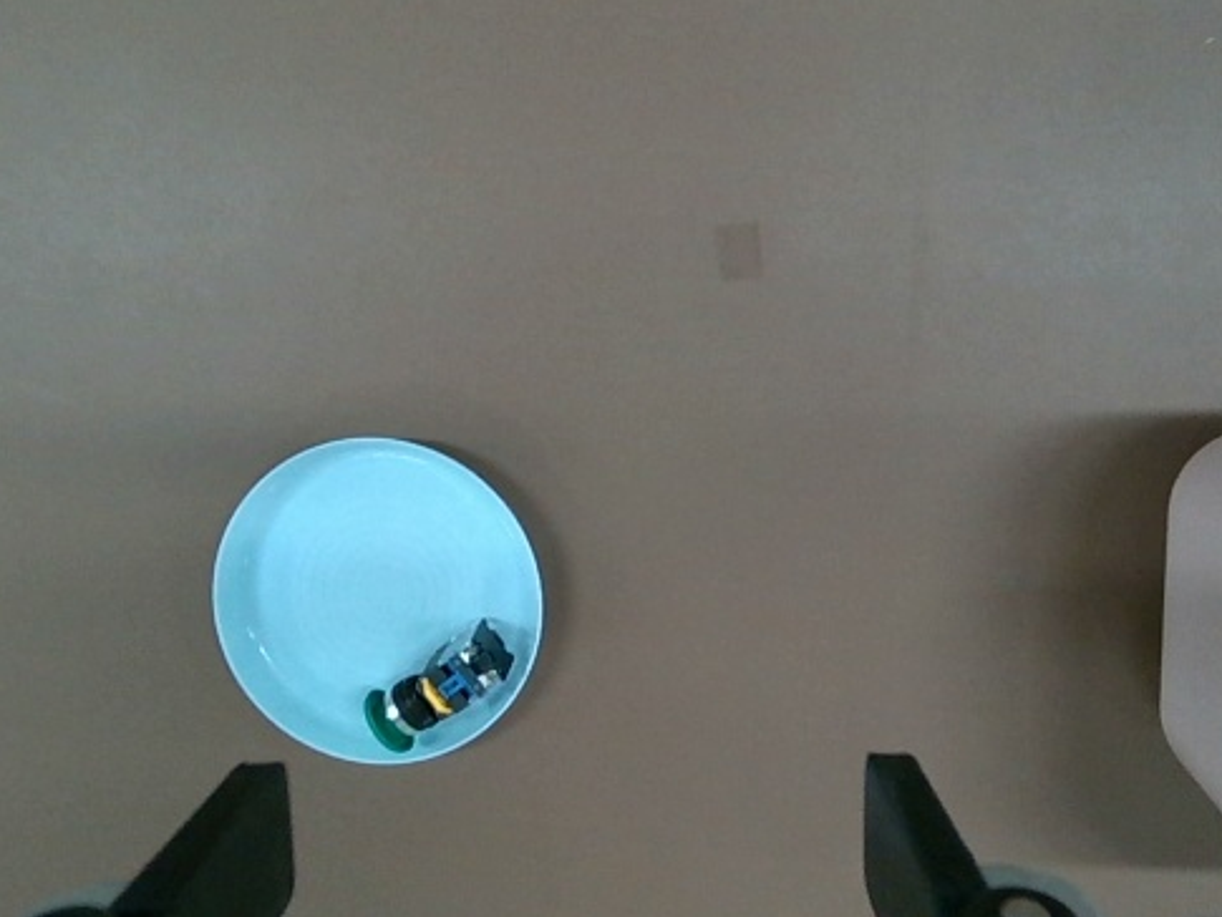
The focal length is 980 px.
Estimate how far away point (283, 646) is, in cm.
55.4
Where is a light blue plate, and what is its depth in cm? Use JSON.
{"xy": [371, 550], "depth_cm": 54.9}
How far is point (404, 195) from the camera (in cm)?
53.1
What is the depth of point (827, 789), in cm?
55.0
